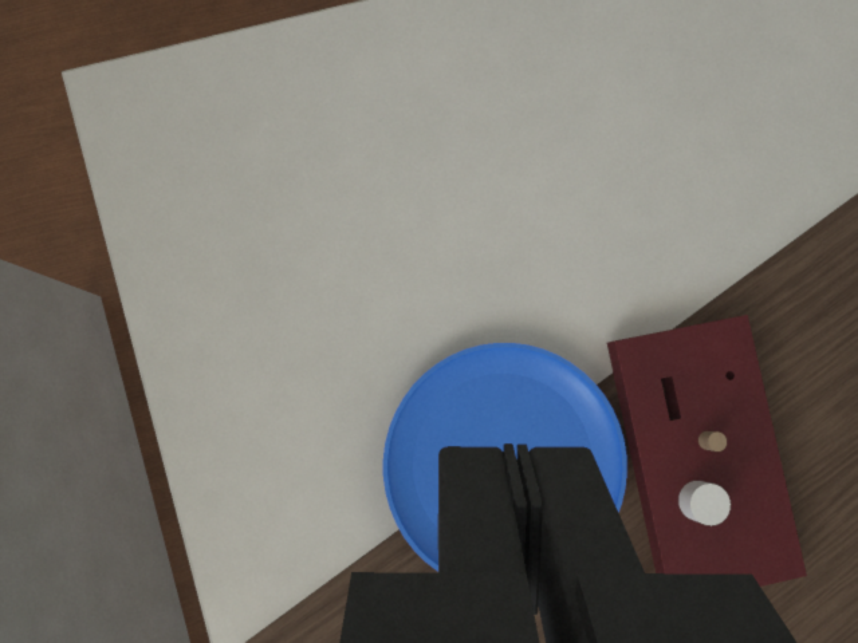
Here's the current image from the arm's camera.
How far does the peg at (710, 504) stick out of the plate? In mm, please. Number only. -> 17
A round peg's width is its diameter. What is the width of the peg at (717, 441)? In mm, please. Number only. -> 11
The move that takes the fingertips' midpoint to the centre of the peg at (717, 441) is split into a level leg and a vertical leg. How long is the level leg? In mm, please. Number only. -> 169
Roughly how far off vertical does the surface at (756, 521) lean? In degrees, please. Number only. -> 90
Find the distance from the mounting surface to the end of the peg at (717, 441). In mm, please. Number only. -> 14
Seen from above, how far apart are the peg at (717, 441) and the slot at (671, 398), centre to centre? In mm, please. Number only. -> 32
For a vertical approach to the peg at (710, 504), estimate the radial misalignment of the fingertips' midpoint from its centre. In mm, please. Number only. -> 168
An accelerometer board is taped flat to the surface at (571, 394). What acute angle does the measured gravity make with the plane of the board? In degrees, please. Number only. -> 72
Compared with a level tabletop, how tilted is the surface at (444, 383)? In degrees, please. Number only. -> 20
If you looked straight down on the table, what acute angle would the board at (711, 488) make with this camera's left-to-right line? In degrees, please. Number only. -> 79
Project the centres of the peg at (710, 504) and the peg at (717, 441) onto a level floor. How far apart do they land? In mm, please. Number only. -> 35
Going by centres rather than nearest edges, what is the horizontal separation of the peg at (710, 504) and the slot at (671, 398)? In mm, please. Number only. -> 60
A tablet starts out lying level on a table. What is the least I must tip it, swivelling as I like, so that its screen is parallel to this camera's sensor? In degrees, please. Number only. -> 7
